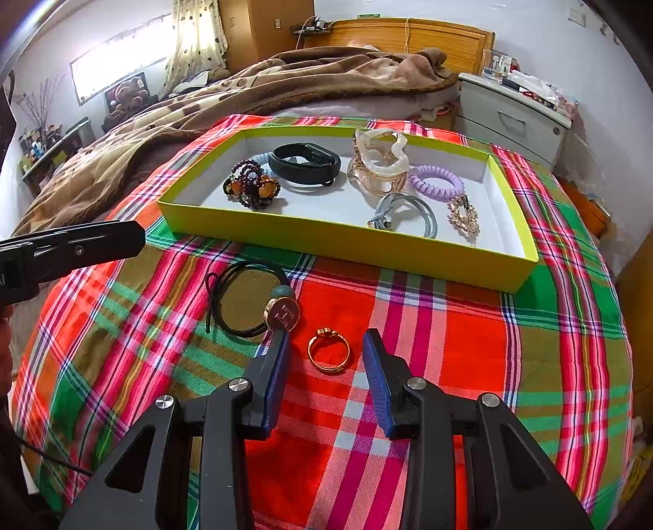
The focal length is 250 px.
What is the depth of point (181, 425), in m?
0.060
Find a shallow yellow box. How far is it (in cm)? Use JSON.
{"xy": [323, 221], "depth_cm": 13.5}
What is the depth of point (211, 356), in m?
0.124
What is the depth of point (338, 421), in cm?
10.2
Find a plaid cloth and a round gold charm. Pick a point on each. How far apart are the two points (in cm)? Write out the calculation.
Plaid cloth: at (118, 337), depth ≈ 13.0 cm
Round gold charm: at (282, 313), depth ≈ 13.0 cm
Gap across the image ≈ 12.7 cm
Depth gap = 13.0 - 13.0 = 0.0 cm
Total distance = sqrt(gap across the image^2 + depth gap^2) = sqrt(12.7^2 + 0.0^2) = 12.7 cm
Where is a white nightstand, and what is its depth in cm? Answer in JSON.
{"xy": [495, 115], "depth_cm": 54.5}
